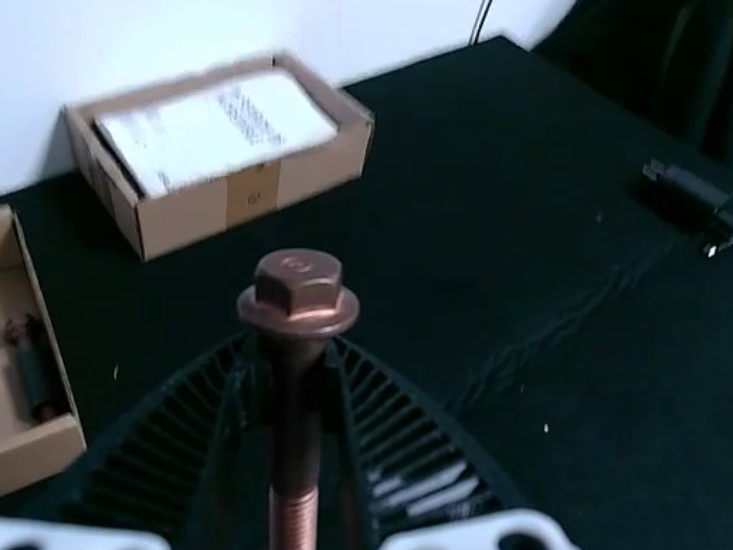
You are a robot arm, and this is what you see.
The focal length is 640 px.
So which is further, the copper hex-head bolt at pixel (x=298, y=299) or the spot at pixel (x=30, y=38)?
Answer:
It would be the spot at pixel (x=30, y=38).
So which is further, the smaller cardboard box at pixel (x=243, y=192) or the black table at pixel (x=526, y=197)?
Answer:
It would be the black table.
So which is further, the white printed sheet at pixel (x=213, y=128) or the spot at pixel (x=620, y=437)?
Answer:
It would be the white printed sheet at pixel (x=213, y=128).
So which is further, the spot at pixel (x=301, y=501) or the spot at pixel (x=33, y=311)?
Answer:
It would be the spot at pixel (x=33, y=311).
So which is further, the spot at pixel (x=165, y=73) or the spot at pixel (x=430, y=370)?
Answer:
It would be the spot at pixel (x=165, y=73).
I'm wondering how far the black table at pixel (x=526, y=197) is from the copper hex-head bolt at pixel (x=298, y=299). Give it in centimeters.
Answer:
Roughly 40.9 centimeters.
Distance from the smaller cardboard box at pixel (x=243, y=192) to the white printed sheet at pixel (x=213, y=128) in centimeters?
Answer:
Best guess: 6.8 centimeters.
